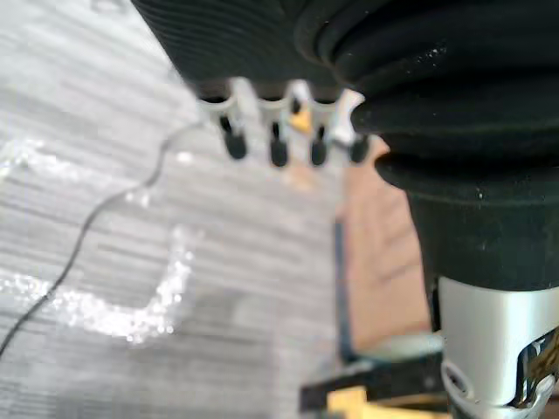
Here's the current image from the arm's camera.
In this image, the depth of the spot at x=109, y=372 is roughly 493 millimetres.
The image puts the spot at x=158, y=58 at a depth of 835 millimetres.
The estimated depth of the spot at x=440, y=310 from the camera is 79 millimetres.
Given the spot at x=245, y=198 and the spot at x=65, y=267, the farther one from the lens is the spot at x=245, y=198.
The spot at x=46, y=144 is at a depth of 658 millimetres.
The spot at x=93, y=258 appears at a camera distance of 613 millimetres.
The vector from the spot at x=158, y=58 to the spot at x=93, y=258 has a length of 645 millimetres.
